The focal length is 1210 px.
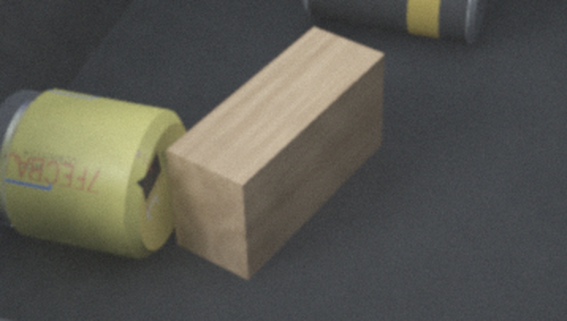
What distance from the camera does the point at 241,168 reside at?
0.641 metres

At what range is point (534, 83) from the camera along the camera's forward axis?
0.807 metres

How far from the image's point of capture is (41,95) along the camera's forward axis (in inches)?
26.56

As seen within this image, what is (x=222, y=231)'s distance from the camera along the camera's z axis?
66.6 centimetres
